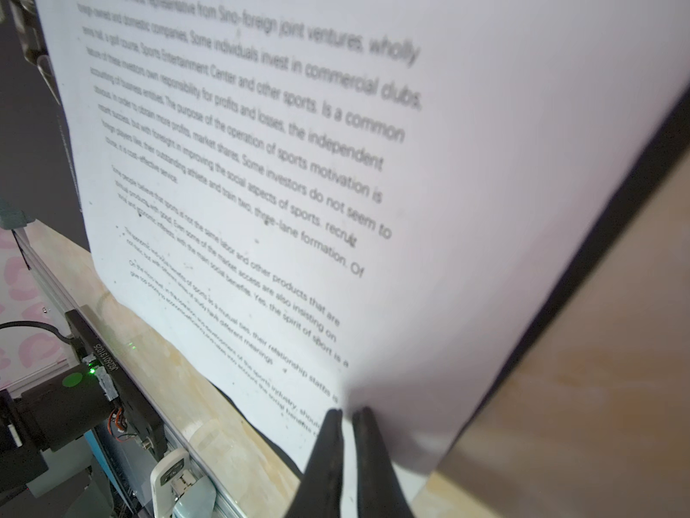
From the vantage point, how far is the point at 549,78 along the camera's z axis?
0.041 m

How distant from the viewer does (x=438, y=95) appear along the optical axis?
5.0 cm

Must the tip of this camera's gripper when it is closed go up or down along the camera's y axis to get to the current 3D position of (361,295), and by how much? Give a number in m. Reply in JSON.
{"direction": "up", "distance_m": 0.042}

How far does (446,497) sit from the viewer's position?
8.7cm

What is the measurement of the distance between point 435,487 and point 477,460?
2.2cm

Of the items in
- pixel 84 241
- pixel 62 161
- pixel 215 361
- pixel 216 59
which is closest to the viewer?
pixel 216 59

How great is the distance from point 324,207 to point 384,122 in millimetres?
25

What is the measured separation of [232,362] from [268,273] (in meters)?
0.064

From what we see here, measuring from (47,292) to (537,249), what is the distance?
0.609 m

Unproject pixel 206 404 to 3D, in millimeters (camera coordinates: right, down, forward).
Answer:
(-90, 88, 188)

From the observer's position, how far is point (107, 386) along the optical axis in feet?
0.974

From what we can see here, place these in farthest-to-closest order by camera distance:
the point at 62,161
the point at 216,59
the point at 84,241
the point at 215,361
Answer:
the point at 84,241, the point at 62,161, the point at 215,361, the point at 216,59

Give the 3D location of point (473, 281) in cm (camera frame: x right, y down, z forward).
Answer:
(2.6, 0.4, 5.9)

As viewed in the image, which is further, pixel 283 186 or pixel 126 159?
pixel 126 159

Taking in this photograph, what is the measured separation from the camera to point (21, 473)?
0.245 metres

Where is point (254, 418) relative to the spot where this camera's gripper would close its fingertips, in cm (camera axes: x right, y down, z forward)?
(-4.5, 2.4, 5.0)

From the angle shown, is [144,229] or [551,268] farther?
[144,229]

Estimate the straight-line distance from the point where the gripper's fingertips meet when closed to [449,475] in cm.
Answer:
3.3

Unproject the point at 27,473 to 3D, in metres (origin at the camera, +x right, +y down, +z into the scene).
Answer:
(-0.270, 0.171, 0.248)

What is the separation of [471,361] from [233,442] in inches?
6.86

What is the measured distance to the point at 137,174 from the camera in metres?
0.125

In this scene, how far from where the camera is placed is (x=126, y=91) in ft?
0.353

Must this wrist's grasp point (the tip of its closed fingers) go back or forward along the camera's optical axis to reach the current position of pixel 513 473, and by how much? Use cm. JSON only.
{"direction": "back", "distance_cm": 2.3}

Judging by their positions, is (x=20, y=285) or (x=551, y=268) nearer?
(x=551, y=268)

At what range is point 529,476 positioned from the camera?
6.9cm

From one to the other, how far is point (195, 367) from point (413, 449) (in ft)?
0.435

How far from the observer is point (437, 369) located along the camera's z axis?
72 millimetres
